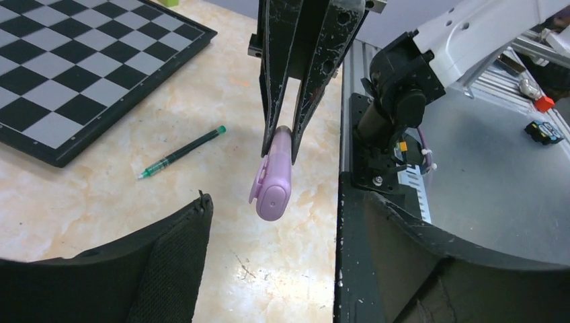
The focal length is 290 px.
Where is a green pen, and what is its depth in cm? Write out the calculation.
Position in the image: (181, 153)
Edge pixels: (138, 178), (224, 127)
Size in pixels = sqrt((224 - 138)^2 + (178 - 127)^2) = 100 px
Real size ≈ 11.9 cm
Depth = focal length * real size / size in pixels = 290 * 11.9 / 100 = 34.5 cm
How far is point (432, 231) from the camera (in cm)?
9.4
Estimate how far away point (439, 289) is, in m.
0.072
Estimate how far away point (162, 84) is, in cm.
39.6
